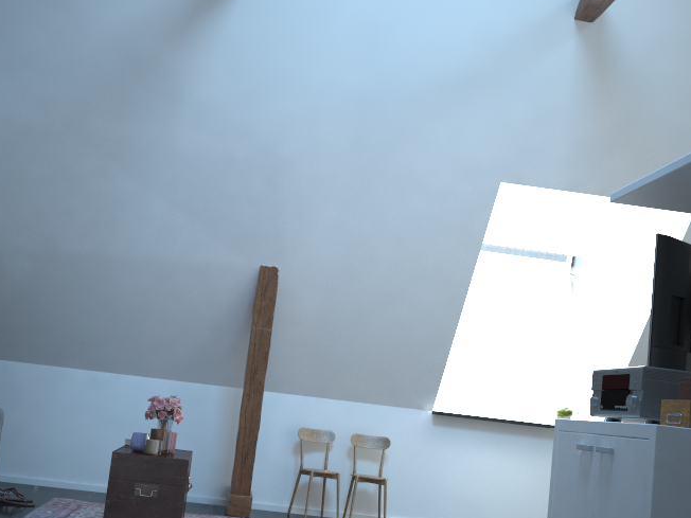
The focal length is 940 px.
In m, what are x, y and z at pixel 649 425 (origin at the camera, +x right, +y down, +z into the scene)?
(0.95, 0.52, 2.98)

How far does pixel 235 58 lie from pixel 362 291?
2.04 metres

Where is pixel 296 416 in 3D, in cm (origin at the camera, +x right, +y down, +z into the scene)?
(-41, 130, 767)

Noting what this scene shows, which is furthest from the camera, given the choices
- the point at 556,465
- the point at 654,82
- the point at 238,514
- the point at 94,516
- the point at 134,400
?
the point at 134,400

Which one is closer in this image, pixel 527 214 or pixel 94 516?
pixel 94 516

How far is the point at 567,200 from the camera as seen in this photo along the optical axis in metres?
7.05

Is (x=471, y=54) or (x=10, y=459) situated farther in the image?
(x=10, y=459)

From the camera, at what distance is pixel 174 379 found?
7572 millimetres

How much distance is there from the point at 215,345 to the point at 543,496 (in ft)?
9.86

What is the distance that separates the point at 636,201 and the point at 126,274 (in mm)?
4243

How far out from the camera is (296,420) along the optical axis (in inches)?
302

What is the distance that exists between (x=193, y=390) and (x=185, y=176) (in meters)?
1.93

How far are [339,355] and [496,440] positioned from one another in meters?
1.55

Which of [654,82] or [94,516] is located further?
[654,82]

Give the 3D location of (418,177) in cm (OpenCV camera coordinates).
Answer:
(51, -57, 668)

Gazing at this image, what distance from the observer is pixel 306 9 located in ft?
19.7

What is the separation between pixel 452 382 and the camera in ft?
79.1

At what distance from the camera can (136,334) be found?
7.32 m

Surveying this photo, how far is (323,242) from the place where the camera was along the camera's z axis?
273 inches

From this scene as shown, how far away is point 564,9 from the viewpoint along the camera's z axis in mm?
6088

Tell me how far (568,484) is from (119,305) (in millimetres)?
4470

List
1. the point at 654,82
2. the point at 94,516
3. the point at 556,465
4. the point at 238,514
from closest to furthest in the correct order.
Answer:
the point at 556,465
the point at 94,516
the point at 654,82
the point at 238,514

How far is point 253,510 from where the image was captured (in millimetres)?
7440
